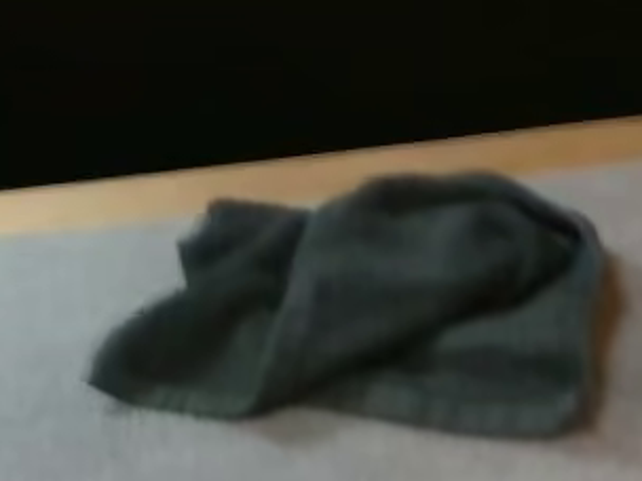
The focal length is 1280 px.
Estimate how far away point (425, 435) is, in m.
0.56
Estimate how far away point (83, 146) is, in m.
1.35
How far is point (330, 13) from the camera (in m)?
1.23
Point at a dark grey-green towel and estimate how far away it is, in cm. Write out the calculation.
Position in the image: (419, 300)
Opposite edges: (186, 284), (595, 311)
Span in pixels = √((595 - 186)² + (311 - 284)²) = 410 px
Physical span ≈ 18.9 cm
Distance from the camera = focal length × physical span / span in pixels = 1280 × 18.9 / 410 = 59.0 cm
